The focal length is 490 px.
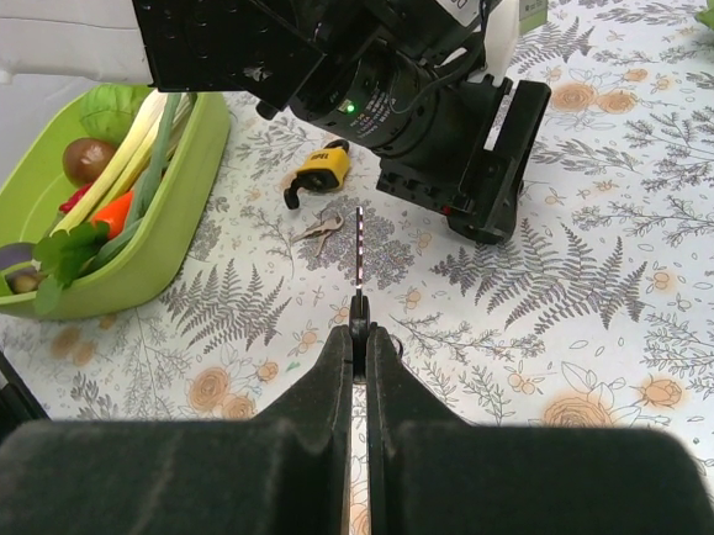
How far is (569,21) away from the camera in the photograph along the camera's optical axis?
0.519 meters

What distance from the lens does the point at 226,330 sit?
1.463 feet

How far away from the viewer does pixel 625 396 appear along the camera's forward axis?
29.6 cm

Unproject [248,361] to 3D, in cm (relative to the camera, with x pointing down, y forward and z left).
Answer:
(8.1, 41.7, 9.3)

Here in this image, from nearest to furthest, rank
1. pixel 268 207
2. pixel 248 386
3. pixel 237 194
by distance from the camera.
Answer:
1. pixel 248 386
2. pixel 268 207
3. pixel 237 194

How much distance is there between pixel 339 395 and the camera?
9.2 centimetres

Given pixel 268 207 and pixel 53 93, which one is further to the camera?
pixel 53 93

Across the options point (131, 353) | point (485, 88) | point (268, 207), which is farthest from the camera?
point (268, 207)

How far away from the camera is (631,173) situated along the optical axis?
385 mm

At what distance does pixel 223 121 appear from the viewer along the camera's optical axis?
60.8 centimetres

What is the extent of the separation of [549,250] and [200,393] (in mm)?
312

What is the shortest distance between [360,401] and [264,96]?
171mm

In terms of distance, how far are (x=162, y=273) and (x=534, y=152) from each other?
0.375 metres

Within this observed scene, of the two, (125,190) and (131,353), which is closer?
(131,353)

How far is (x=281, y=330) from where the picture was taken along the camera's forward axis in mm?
424

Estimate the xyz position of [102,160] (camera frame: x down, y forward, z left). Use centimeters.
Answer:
(-13.4, 61.2, 31.9)

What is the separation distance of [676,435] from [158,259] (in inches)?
17.42

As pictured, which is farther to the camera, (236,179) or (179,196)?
(236,179)

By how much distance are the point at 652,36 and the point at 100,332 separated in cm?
62.9

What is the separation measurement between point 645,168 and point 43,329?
62.5cm

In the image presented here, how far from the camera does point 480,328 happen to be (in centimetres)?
35.7

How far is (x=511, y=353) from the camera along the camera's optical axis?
1.110 feet

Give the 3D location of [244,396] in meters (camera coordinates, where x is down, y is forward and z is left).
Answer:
(0.106, 0.399, 0.092)
